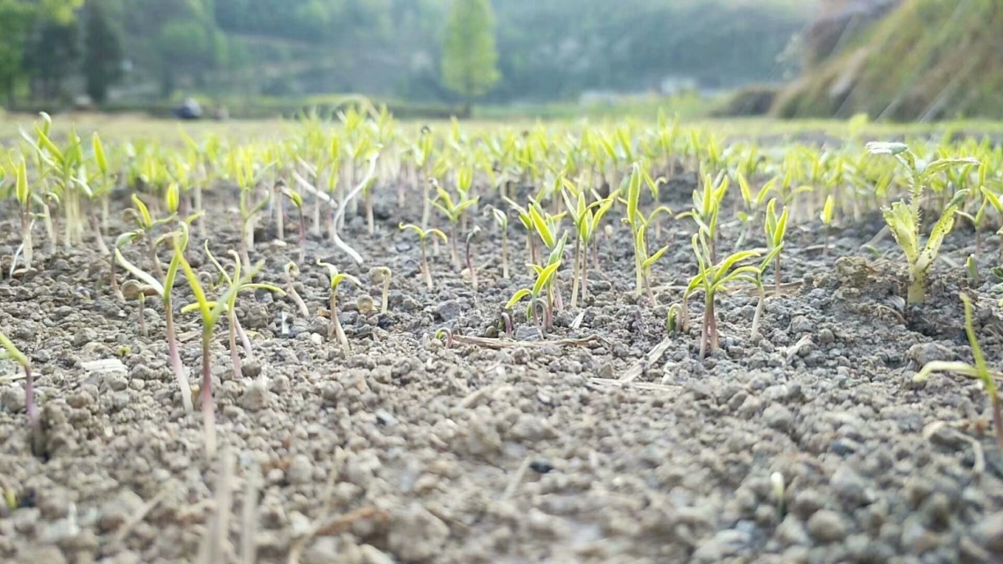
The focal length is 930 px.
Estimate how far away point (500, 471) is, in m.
0.210
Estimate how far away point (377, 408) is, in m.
0.236
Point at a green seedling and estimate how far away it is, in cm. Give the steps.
Location: (208, 330)
Endpoints: (186, 241), (210, 456)
Apparent size = sqrt((210 - 186)**2 + (456 - 241)**2) = 216 px
True size ~ 5.0 cm
Depth = focal length * true size / apparent size = 930 * 5.0 / 216 = 21.5 cm
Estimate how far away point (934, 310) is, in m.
0.284
